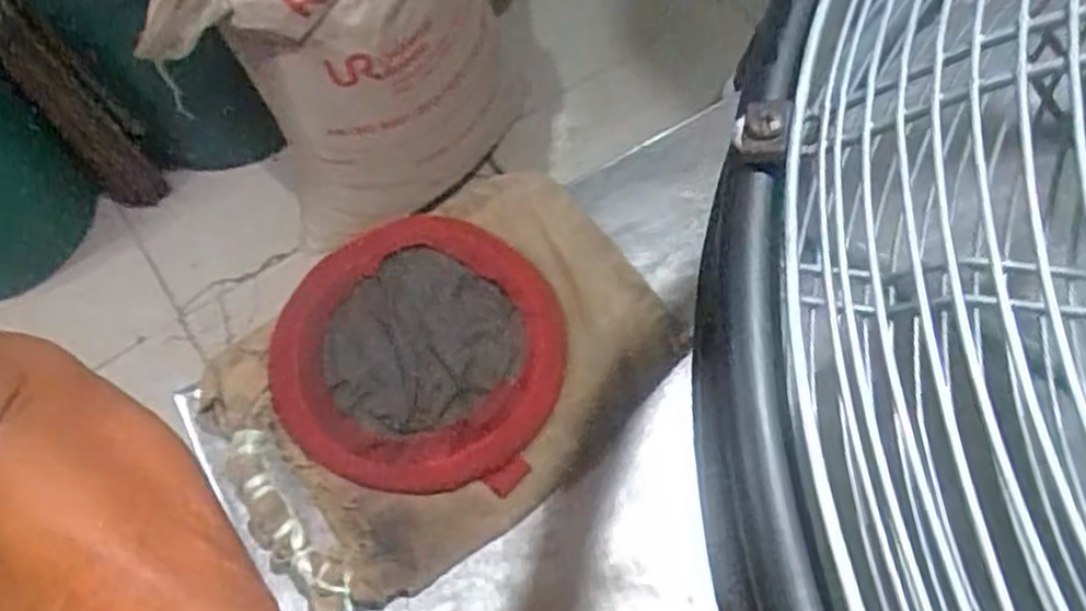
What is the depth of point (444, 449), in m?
0.517
